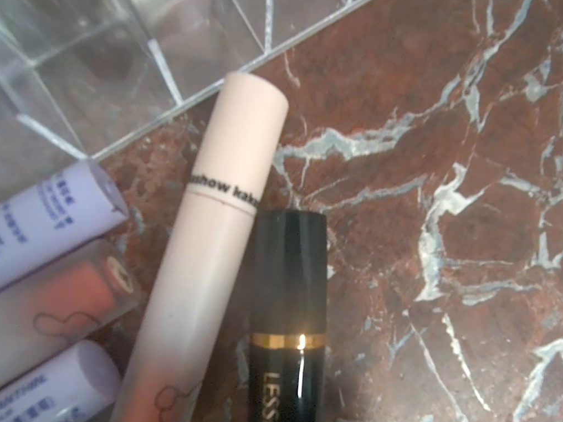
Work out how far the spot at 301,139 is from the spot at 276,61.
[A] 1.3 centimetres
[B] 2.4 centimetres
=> [B]
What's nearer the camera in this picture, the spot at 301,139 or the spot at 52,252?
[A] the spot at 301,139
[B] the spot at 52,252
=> [B]
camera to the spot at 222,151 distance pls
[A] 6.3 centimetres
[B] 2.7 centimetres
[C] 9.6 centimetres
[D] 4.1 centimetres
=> [C]
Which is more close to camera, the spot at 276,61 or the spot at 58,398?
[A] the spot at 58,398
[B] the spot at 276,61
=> [A]
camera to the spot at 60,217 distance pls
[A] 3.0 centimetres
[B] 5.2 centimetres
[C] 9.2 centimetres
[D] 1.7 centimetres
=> [C]
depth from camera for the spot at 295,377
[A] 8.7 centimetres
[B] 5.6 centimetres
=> [A]
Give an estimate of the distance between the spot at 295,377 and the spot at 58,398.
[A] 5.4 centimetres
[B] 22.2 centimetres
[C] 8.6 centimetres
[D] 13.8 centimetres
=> [A]
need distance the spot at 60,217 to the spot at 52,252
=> 0.9 centimetres
